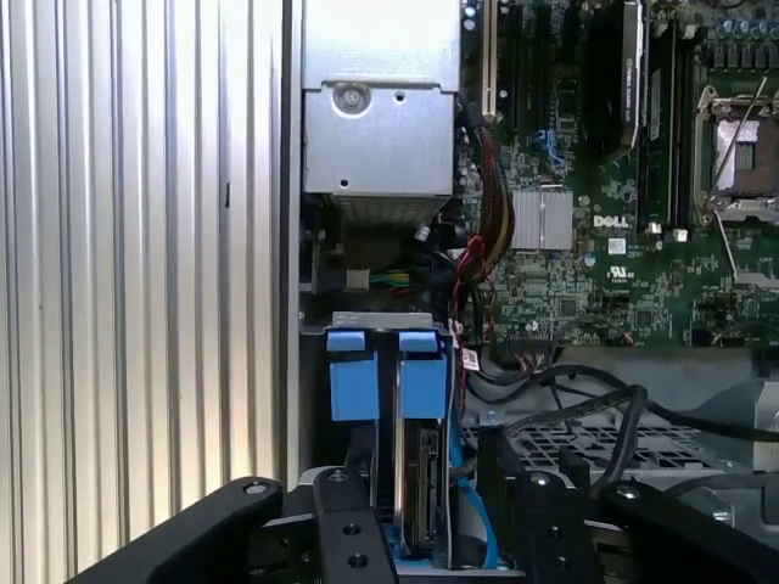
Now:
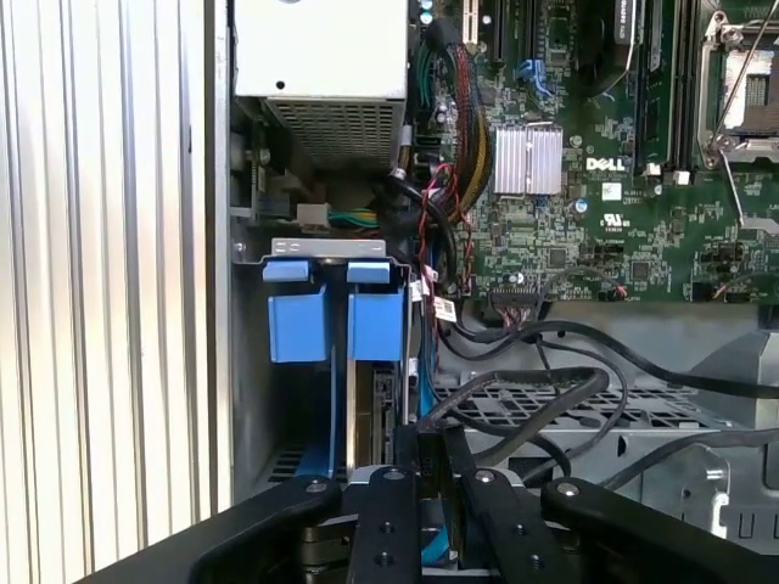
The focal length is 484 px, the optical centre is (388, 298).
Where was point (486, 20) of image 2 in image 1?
[503, 94]
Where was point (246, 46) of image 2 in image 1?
[315, 150]
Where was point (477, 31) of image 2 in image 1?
[495, 104]
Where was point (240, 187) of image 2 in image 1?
[301, 264]
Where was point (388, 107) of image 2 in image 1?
[435, 199]
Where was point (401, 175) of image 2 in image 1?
[426, 233]
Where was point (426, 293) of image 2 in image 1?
[455, 346]
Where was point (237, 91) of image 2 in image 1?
[307, 189]
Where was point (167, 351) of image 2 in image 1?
[204, 393]
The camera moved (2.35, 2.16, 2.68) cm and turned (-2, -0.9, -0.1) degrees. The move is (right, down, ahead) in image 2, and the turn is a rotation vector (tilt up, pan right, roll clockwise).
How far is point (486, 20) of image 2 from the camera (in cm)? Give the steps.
In image 1: (503, 94)
Lens distortion: small
Without the rotation = (503, 94) rotated by (2, 0.9, 0.1) degrees = (513, 73)
Disparity in y = 73 - 20 = 53 px
Pixels from centre = 73 - 298 = -225 px
Depth = (focal length * move down - pixels from centre * move ahead) / disparity = (484 * 2.16 - (-225) * 2.68) / 53 = (1045.44 - (-603)) / 53 = 1648.44 / 53 = 31.1 cm
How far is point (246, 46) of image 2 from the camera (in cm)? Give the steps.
In image 1: (315, 150)
Lens distortion: small
Without the rotation = (315, 150) rotated by (2, 0.9, 0.1) degrees = (322, 132)
Disparity in y = 132 - 46 = 86 px
Pixels from centre = 132 - 298 = -166 px
Depth = (focal length * move down - pixels from centre * move ahead) / disparity = (484 * 2.16 - (-166) * 2.68) / 86 = (1045.44 - (-444.88)) / 86 = 1490.32 / 86 = 17.3 cm
